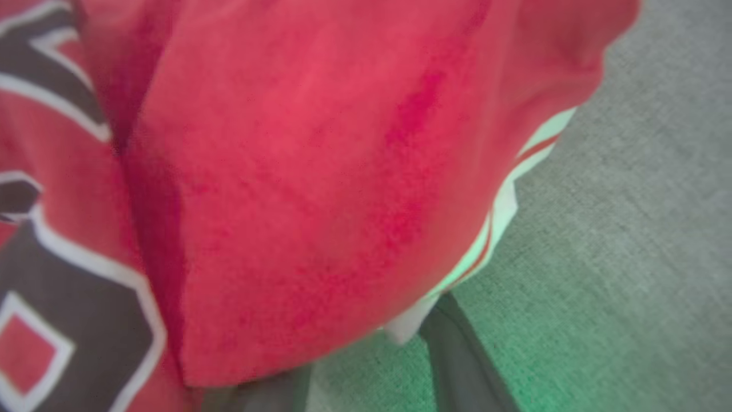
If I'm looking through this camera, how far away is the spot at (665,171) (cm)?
9.3
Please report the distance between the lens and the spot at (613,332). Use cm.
8.8
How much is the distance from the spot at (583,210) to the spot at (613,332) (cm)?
4.0
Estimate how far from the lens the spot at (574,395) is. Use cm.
8.7
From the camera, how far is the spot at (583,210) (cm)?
9.3
